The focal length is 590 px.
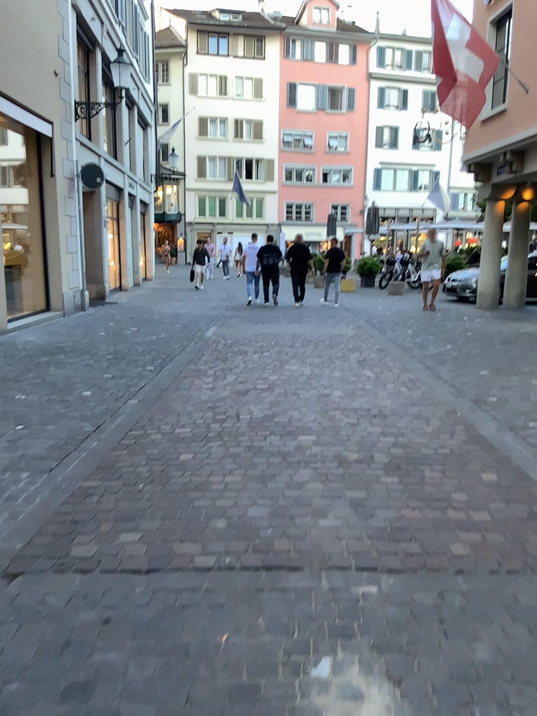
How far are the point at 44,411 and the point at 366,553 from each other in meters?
3.13

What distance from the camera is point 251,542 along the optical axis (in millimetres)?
2598

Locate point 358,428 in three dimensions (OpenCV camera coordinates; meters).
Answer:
(0.66, 0.56, 4.30)

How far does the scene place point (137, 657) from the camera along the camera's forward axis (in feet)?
6.06

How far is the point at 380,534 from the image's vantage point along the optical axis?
268 cm

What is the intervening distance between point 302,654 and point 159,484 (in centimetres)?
162

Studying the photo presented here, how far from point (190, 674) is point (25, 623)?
26.1 inches

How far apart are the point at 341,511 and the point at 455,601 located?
32.5 inches

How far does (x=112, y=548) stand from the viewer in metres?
2.57

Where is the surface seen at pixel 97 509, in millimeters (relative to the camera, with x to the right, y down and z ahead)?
(-854, 800, 2982)

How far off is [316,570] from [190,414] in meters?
2.50

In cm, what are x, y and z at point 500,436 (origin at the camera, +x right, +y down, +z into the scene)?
(165, 61, 420)

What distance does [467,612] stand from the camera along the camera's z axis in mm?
2084

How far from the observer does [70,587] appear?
89.1 inches

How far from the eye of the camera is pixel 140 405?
16.4 ft

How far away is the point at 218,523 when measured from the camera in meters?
2.80

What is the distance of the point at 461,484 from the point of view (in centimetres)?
329
